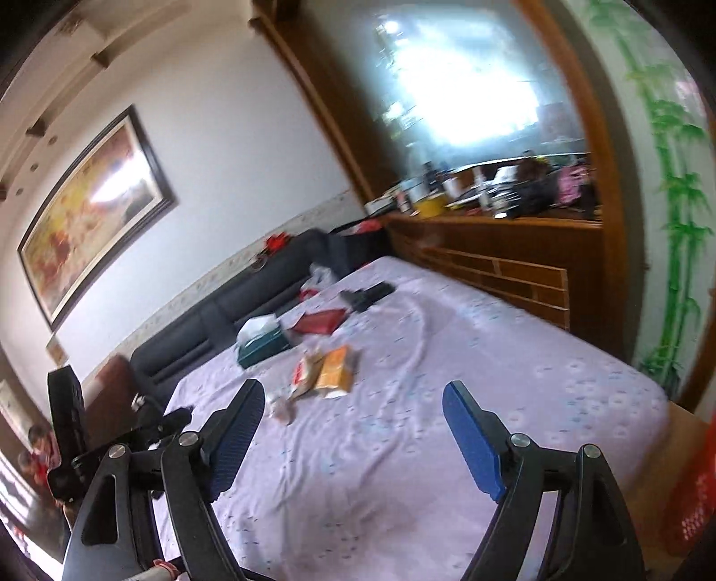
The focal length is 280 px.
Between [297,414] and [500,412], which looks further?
[297,414]

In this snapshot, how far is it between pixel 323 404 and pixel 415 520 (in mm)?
265

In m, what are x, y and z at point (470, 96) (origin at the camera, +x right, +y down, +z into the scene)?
(0.325, -0.592, 0.537)

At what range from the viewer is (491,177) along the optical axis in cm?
67.0

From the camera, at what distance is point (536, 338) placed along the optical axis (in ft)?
1.08

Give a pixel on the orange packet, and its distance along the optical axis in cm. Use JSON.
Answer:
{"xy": [336, 373], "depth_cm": 46.4}

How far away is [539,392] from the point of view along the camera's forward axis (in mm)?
262

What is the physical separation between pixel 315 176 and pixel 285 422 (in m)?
1.75

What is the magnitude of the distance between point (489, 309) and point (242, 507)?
51.0 cm

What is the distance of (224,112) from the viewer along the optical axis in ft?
4.71

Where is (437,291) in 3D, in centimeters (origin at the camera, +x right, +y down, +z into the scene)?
(18.1, -4.0, 57.1)

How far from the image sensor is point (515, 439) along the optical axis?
7.1cm

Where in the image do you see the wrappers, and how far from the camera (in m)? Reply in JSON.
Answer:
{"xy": [304, 376], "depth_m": 0.475}

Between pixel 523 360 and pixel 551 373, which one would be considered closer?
pixel 551 373

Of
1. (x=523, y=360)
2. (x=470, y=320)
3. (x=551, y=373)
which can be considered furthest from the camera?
(x=470, y=320)

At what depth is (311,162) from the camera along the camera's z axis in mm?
1728

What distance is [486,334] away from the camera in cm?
39.6

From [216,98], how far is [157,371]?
2.08 meters

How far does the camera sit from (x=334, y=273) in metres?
1.57
